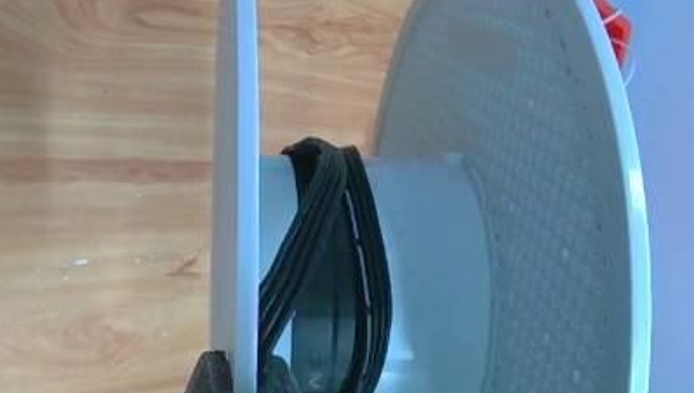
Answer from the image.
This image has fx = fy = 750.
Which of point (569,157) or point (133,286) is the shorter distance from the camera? It's point (569,157).
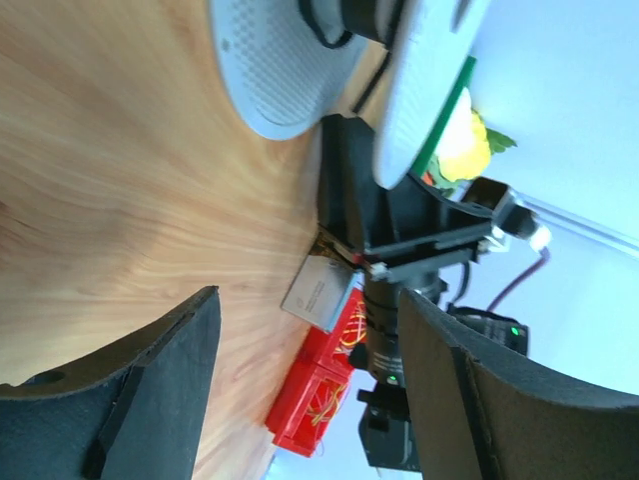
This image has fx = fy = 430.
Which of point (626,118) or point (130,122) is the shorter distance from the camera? It's point (130,122).
